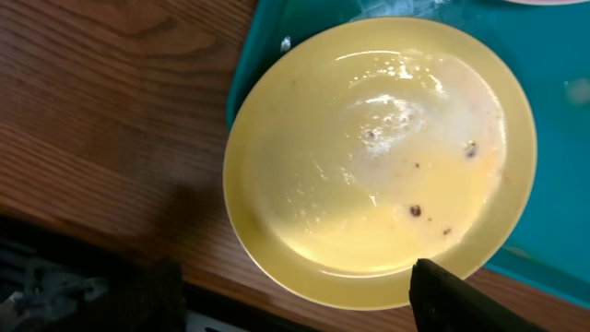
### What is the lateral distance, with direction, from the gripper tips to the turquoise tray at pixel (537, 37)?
13.8 centimeters right

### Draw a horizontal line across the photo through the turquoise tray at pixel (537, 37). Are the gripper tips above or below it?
below

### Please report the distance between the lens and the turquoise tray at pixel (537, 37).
16.9 centimeters

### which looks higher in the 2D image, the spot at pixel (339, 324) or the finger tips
the finger tips

